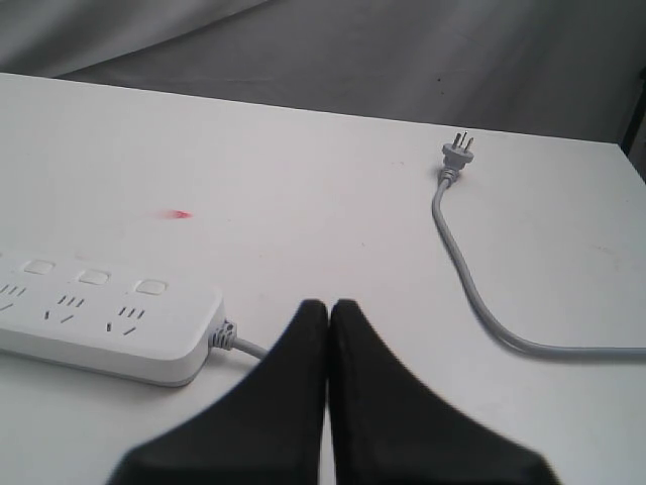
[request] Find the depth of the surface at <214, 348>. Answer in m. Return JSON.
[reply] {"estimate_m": 0.339}
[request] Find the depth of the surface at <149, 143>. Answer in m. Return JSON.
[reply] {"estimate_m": 0.579}
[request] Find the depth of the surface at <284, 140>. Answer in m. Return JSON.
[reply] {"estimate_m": 0.608}
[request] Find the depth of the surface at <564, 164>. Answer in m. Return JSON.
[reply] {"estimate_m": 0.598}
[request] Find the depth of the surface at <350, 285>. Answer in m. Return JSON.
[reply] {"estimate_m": 0.398}
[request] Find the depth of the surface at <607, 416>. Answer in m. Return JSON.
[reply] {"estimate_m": 0.314}
